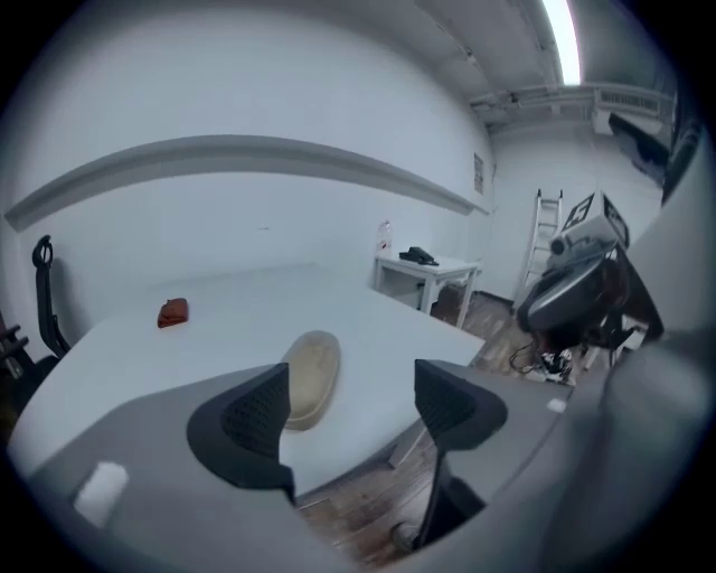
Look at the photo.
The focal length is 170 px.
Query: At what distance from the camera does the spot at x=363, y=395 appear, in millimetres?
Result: 209 mm.
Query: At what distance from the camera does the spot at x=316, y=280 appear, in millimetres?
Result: 731 mm.
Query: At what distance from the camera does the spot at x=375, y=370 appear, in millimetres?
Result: 254 mm.
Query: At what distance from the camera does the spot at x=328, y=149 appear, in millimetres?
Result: 846 mm.
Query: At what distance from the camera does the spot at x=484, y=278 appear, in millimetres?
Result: 2649 mm.
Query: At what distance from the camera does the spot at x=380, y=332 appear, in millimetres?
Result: 362 mm.
